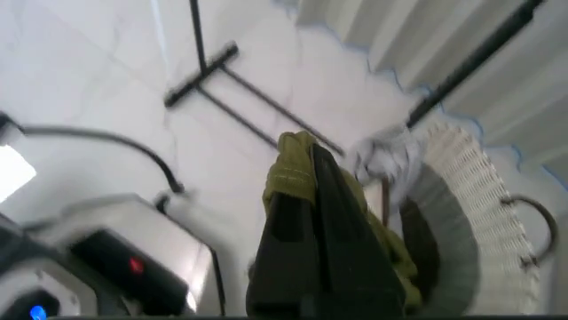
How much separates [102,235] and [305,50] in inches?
42.87

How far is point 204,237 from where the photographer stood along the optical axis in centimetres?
93.2

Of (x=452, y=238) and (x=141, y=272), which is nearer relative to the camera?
(x=141, y=272)

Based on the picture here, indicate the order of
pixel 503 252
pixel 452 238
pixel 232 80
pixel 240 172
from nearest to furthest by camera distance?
pixel 503 252
pixel 452 238
pixel 240 172
pixel 232 80

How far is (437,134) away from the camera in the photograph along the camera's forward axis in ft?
2.35

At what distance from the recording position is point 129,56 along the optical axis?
1158 mm

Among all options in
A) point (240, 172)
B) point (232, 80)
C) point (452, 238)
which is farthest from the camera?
point (232, 80)

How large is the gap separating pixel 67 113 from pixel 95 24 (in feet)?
1.44

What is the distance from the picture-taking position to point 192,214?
3.132 ft

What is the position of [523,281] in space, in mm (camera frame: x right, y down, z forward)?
(486, 243, 568)

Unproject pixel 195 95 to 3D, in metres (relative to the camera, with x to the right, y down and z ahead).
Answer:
(-0.339, -0.256, 1.134)

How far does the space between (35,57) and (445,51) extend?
156.0cm

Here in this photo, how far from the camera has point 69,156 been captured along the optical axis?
3.141 ft

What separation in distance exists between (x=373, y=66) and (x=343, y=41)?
18.8cm

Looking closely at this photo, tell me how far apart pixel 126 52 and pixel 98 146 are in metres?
0.42

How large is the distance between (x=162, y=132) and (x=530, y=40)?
128.2 cm

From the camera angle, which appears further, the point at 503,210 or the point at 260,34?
the point at 260,34

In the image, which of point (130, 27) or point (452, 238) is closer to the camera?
point (452, 238)

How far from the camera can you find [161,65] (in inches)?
45.89

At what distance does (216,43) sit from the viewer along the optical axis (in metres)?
1.26

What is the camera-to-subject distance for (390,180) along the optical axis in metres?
0.59

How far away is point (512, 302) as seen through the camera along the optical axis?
56.3 centimetres

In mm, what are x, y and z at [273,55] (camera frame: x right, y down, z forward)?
(-34, -469, 1285)
